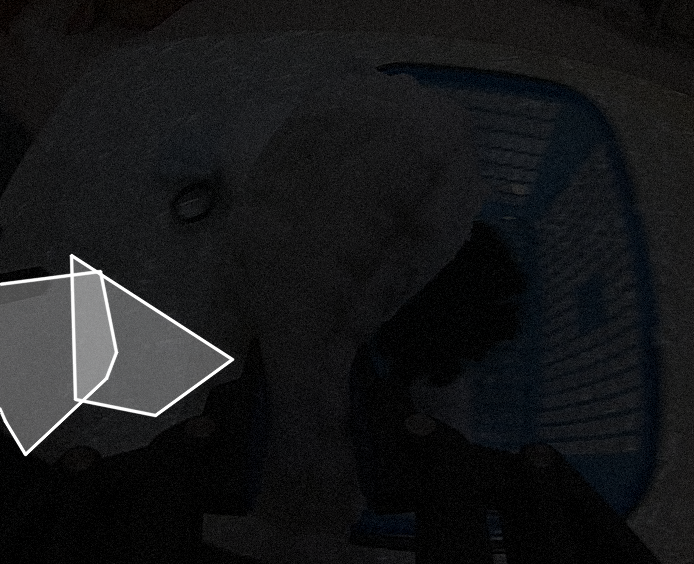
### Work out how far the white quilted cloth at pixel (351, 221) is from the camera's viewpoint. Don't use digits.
ten centimetres

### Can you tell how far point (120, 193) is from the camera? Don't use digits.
thirty-seven centimetres

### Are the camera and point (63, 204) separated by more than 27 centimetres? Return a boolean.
true

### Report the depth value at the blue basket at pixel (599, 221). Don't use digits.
twenty-one centimetres

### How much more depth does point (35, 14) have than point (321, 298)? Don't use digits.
one hundred sixty-two centimetres

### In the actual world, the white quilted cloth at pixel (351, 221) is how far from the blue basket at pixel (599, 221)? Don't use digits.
nineteen centimetres

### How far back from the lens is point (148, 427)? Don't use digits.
twenty-eight centimetres

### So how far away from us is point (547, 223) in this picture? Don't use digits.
twenty-eight centimetres

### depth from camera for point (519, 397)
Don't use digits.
twenty-six centimetres

